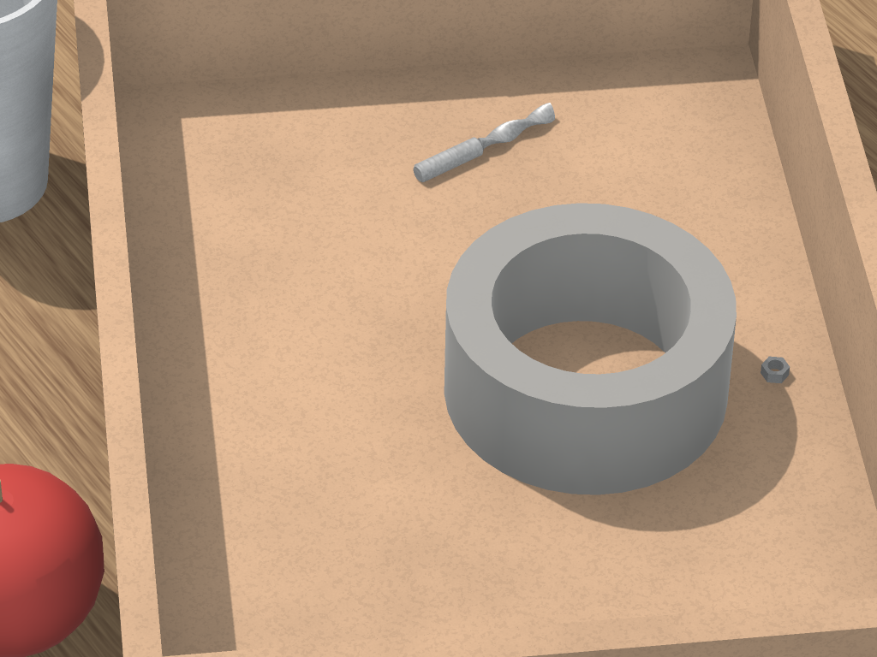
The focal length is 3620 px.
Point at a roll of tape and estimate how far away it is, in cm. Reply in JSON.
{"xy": [578, 410], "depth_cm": 134.1}
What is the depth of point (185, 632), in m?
1.323
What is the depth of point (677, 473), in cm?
138.2
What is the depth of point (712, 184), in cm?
149.7
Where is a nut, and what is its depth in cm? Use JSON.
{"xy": [777, 365], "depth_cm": 142.1}
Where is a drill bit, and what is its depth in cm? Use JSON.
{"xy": [480, 144], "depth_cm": 150.1}
